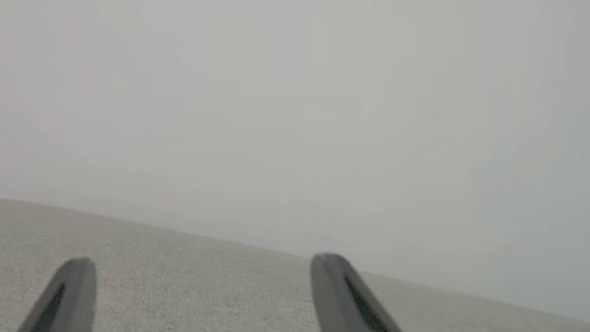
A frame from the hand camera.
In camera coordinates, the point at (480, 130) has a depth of 69 centimeters.
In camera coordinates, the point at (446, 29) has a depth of 64 centimeters.
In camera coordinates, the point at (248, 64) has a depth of 63 centimeters.
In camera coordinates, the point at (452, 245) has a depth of 74 centimeters.
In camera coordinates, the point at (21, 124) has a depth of 63 centimeters.
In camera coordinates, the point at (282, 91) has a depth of 65 centimeters.
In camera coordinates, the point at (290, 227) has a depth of 71 centimeters.
